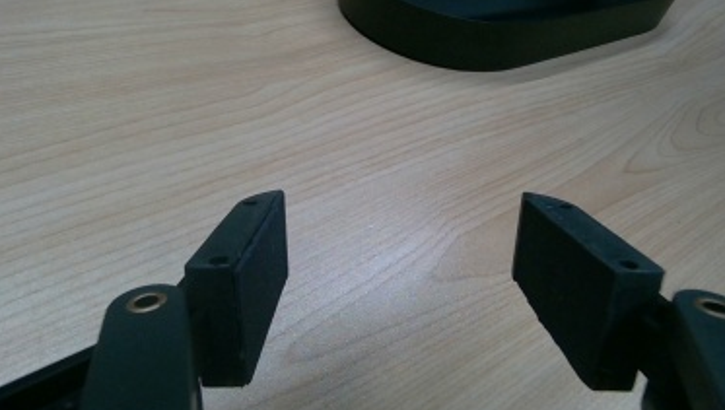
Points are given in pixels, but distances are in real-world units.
**How far is it from the spot at (49,239) over to the spot at (76,333)?**
The distance is about 3.9 cm.

**From the camera's point of view, which is nearer: the spot at (43,306) or the spot at (704,18)?**
The spot at (43,306) is closer.

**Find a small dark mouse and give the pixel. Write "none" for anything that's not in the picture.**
none

**Give the pixel coordinates of the worktop. Write "none" for anything that's not in the picture.**
(96,111)

